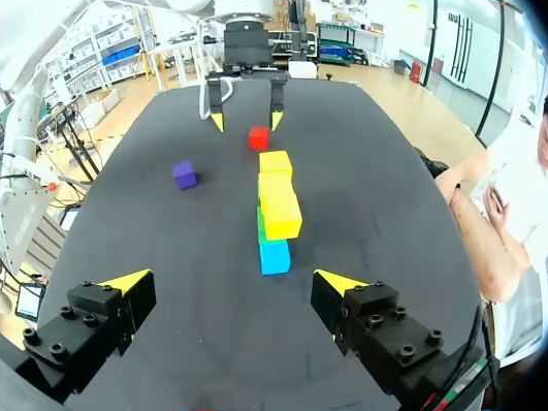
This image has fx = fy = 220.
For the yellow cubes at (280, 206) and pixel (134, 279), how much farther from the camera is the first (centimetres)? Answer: 11
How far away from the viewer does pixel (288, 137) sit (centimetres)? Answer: 41
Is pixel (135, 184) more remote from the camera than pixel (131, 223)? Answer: yes
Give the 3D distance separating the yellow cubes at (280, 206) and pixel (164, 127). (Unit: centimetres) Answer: 40
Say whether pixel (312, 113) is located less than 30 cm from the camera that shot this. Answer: no
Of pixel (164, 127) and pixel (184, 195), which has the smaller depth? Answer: pixel (184, 195)
